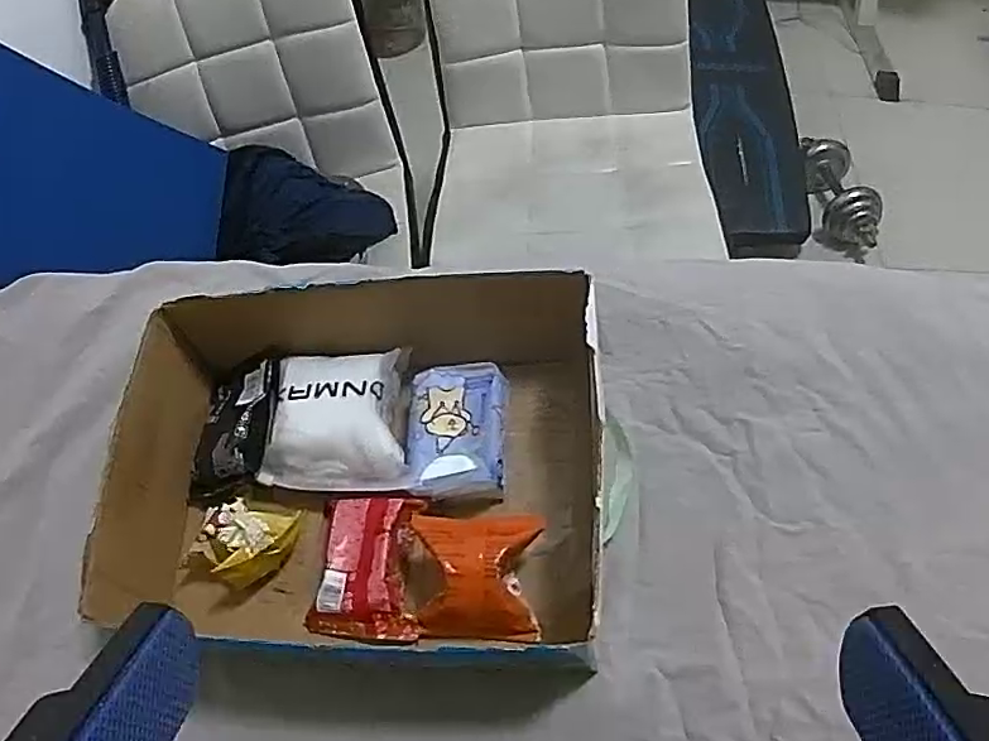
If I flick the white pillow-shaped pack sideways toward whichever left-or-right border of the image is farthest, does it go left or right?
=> right
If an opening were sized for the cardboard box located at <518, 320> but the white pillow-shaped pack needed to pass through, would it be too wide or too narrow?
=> too wide
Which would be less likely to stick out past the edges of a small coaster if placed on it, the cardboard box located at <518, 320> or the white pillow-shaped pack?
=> the white pillow-shaped pack
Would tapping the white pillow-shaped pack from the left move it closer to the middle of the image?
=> yes
